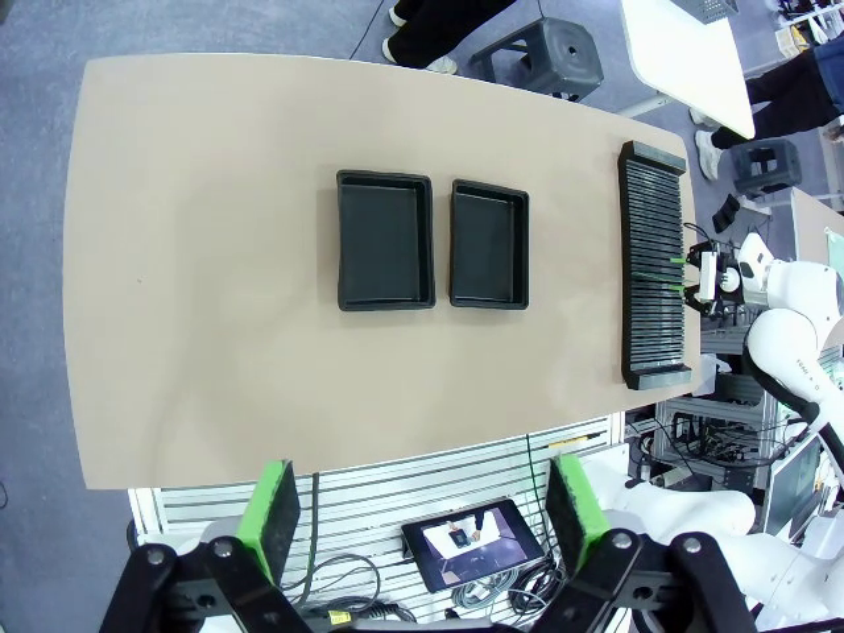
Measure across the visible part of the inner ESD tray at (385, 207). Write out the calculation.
Physical size: about 13.1 cm
Opposite edges: (340, 240), (432, 239)
Size in the image = sqrt((432 - 340)^2 + (240 - 239)^2) = 92 px
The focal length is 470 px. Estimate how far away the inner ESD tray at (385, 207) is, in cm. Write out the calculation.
Distance = focal length * physical size / size in the image = 470 * 13.1 / 92 = 66.9 cm
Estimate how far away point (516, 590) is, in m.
0.936
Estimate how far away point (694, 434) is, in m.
2.008
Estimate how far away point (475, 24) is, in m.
1.241
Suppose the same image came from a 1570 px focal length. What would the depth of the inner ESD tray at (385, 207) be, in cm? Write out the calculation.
Distance = focal length * physical size / size in the image = 1570 * 13.1 / 92 = 223.6 cm
